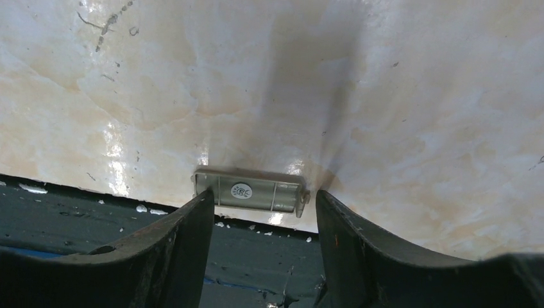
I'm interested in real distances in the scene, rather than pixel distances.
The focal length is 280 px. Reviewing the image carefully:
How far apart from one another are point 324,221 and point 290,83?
0.206 feet

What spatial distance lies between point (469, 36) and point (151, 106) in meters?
0.127

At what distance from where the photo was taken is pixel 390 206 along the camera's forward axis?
6.07 inches

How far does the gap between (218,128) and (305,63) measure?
0.156 feet

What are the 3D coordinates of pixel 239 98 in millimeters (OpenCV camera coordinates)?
(-14, -24, 116)

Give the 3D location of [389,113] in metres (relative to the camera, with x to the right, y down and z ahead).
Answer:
(0.051, -0.018, 0.119)

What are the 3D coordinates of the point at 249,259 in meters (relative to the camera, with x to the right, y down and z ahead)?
(-0.015, 0.069, 0.185)

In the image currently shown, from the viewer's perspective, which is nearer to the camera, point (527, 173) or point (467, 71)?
point (467, 71)

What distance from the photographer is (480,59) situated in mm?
104

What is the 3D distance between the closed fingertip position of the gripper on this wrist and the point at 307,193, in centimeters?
2.3

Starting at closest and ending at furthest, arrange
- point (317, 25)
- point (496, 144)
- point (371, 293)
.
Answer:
1. point (371, 293)
2. point (317, 25)
3. point (496, 144)

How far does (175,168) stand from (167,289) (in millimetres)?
72

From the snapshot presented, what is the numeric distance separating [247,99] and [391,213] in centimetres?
10.5

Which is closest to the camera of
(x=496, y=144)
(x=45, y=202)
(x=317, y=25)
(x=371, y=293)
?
(x=371, y=293)

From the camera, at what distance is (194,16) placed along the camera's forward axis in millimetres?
98

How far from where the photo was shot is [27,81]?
114 millimetres

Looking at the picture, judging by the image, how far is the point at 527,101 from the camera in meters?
0.114

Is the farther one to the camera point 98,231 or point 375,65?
point 98,231

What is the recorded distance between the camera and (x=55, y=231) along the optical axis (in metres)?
0.173

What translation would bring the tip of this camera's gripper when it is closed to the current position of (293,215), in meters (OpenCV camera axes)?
(0.016, 0.014, 0.011)

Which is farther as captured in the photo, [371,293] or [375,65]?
[375,65]

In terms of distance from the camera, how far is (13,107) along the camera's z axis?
4.81 inches

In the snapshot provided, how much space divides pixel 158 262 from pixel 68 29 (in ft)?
0.302

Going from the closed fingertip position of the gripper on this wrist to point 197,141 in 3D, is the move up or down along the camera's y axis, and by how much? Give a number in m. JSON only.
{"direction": "up", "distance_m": 0.027}

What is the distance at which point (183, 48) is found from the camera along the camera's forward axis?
10.5 centimetres

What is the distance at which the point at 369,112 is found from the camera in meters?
0.119

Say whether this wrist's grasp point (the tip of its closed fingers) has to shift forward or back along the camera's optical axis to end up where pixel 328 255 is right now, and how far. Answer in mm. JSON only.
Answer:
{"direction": "back", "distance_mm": 32}
